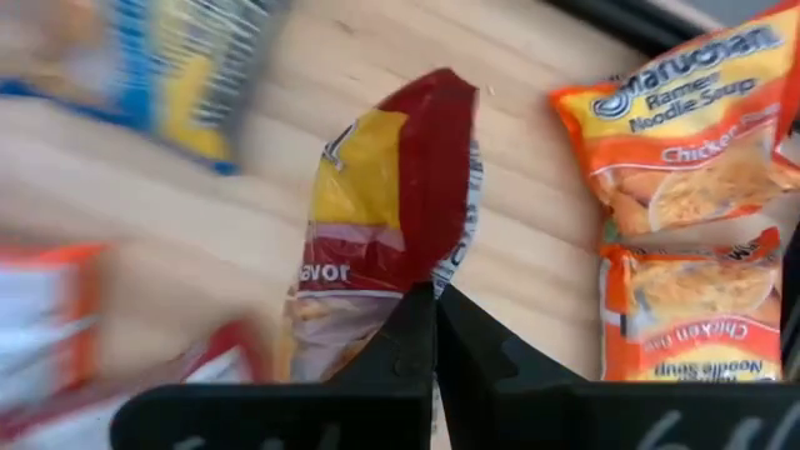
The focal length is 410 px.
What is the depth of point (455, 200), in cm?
10.8
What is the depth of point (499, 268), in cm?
26.8
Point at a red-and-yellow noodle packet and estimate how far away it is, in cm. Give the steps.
Position in the image: (381, 213)
Opposite edges: (310, 211), (464, 246)
Size in the image = √((464 − 310)² + (246 − 211)²) = 158 px
Physical size ≈ 4.6 cm
Depth = focal length × physical size ÷ size in the image = 410 × 4.6 ÷ 158 = 11.9 cm
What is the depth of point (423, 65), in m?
0.247
